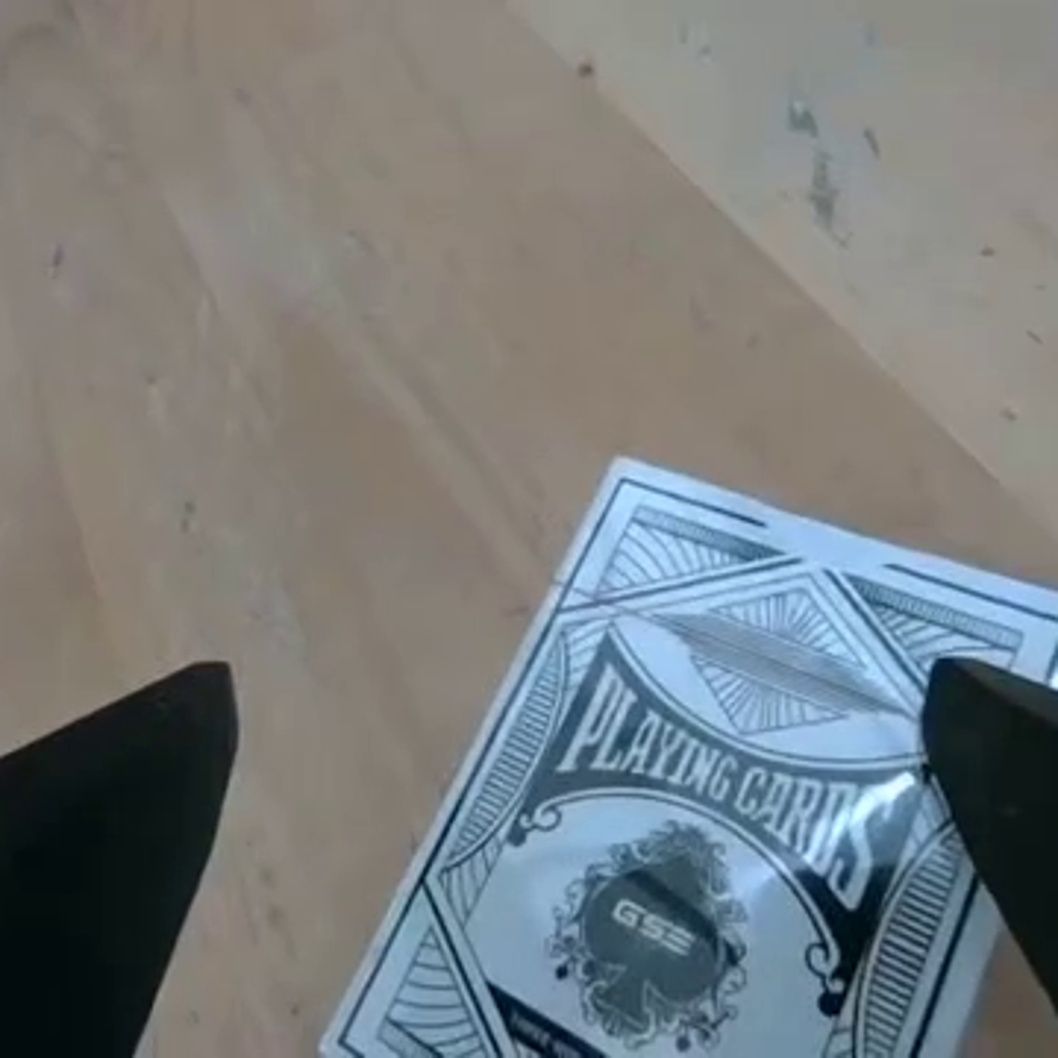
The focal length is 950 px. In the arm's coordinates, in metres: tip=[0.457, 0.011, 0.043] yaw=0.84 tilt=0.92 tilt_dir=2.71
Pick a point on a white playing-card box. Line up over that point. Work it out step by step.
White playing-card box: at (721, 794)
Going straight down, the gripper lands at: (643, 762)
Gap right in the picture ≈ 0.010 m
Gap up in the picture ≈ -0.006 m
Picture right, in the arm's axes = (cos(yaw), sin(yaw)) = (cos(0.84), sin(0.84)) = (0.667, 0.745)
Picture up, in the arm's axes = (-sin(yaw), cos(yaw)) = (-0.745, 0.667)
Move = gap right * picture right + gap up * picture up = 0.010 * (0.667, 0.745) + (-0.006) * (-0.745, 0.667) = (0.011, 0.003) m
Goal = tip + move = (0.457, 0.011) + (0.011, 0.003) = (0.468, 0.014) m
Length of the move = sqrt(0.011^2 + 0.003^2) = 0.011 m
Lined up before moving (within 0.02 m)? 0.011 < 0.02, so yes
